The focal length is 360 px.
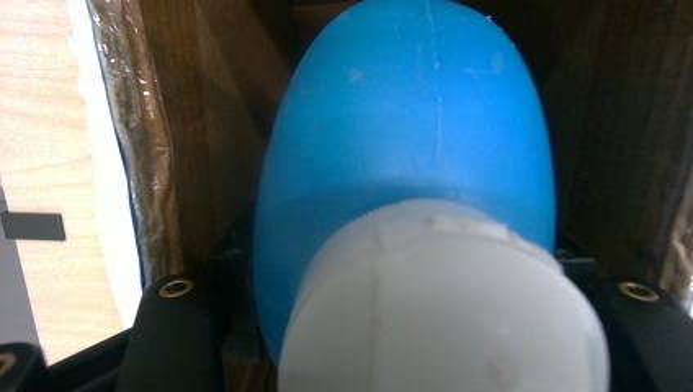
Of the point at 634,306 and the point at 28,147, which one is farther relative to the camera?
the point at 28,147

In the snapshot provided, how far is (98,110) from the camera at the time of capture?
0.707 feet

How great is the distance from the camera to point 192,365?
61mm

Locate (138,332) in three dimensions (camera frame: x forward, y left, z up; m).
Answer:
(0.066, 0.039, -0.026)

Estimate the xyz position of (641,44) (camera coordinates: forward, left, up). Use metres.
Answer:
(0.068, -0.057, 0.029)

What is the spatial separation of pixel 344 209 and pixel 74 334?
12.05 inches

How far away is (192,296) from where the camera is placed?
75 millimetres

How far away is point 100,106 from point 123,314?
14.3 centimetres

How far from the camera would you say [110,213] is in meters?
0.234

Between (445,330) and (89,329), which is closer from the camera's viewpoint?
(445,330)

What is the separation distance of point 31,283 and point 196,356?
290mm

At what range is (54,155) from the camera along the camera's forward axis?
0.235 m

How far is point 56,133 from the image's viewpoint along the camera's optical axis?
0.231 metres

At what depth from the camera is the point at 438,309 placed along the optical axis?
0.054 meters

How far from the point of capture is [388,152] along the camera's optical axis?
0.072 m

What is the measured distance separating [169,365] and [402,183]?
0.177 ft

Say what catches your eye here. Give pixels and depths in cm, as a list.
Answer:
- blue-and-white bottle (409,188): 7.2 cm

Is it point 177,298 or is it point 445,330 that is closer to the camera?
point 445,330
